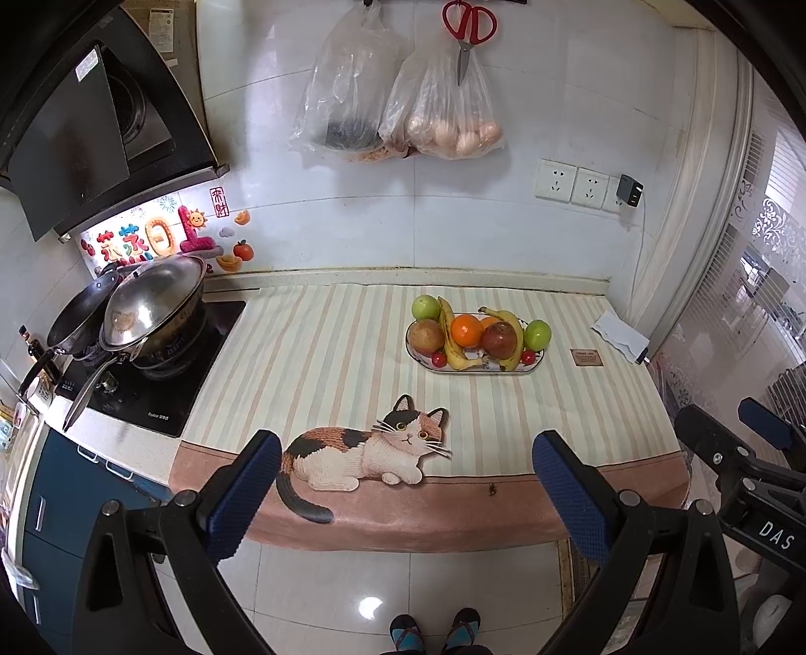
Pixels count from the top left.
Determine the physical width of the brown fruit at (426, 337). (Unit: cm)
About 6.3 cm across.
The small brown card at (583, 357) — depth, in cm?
Roughly 59.8 cm.
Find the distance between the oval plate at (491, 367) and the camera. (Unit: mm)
Close to 563 mm.
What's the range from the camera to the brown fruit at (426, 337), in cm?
Close to 55.5 cm.
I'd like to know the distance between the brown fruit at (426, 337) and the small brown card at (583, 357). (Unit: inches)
I'd say 14.1 in.
